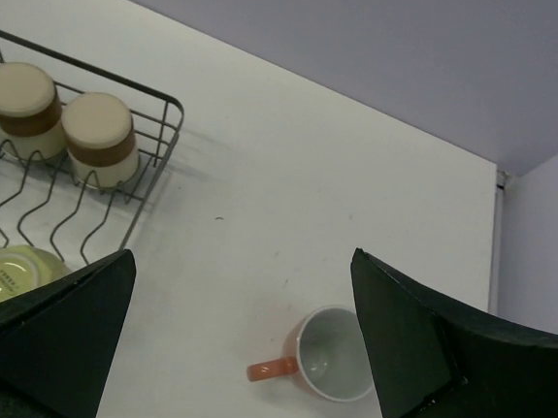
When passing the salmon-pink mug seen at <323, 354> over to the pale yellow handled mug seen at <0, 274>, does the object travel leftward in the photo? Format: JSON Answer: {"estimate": "yes"}
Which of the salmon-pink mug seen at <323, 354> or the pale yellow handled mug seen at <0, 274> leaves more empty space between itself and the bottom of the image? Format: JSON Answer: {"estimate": "the pale yellow handled mug"}
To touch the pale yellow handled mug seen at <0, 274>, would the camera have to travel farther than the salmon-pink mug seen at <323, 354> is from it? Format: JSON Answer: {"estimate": "no"}
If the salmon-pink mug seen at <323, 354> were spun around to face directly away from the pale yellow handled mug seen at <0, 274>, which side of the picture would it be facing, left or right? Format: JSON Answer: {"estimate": "right"}
